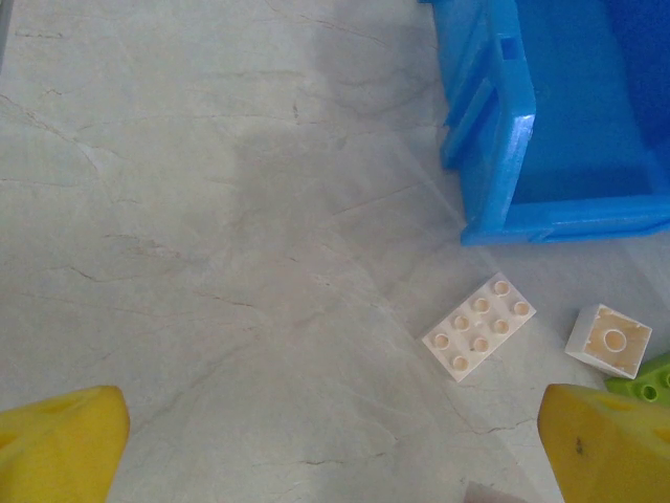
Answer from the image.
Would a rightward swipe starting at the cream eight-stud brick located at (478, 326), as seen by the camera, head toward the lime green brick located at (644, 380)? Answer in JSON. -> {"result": "yes"}
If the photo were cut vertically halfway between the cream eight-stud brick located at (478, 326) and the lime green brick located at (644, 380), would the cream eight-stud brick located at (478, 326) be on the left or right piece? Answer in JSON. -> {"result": "left"}
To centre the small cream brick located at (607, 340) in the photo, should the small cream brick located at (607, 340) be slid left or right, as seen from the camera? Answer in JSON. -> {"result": "left"}
